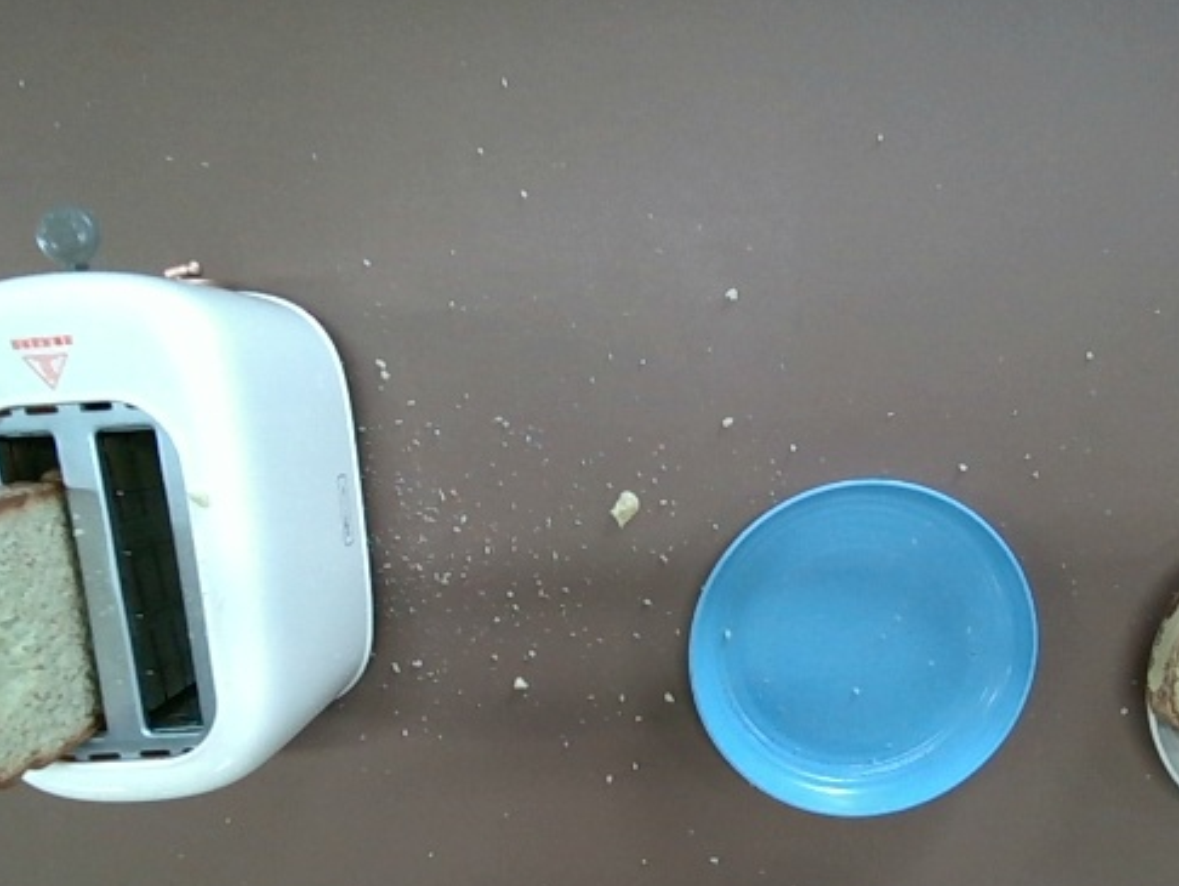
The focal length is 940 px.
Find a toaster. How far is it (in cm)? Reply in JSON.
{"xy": [185, 404], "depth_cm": 36.7}
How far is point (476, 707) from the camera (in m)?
0.562
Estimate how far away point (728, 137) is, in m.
0.499
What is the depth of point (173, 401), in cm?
36.6
